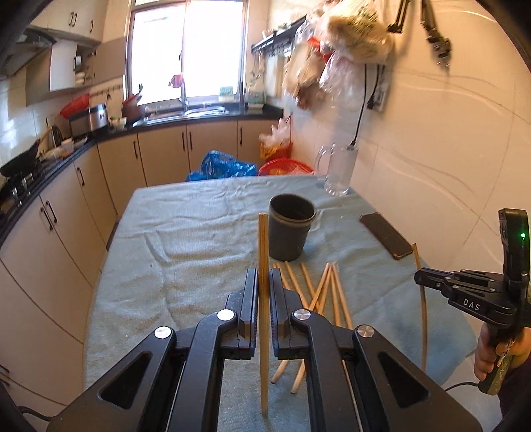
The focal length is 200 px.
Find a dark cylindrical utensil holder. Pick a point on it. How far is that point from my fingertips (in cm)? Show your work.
Where the fingertips would meet: at (263, 275), depth ≈ 13.1 cm
Dark cylindrical utensil holder: at (282, 233), depth ≈ 33.6 cm
Forward = object depth − fingertip depth = 33.6 − 13.1 = 20.5 cm
Right of the fingertips ≈ 3.2 cm
Down from the fingertips ≈ -1.6 cm
Distance = √(forward² + right² + down²) = √(20.5² + 3.2² + (-1.6)²) = 20.8 cm
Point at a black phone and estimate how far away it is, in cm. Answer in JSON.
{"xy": [388, 236], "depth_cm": 44.5}
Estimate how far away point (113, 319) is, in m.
0.231
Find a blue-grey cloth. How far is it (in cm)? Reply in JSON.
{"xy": [183, 248], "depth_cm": 38.0}
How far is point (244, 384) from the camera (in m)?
0.197
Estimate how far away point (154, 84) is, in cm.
140.5
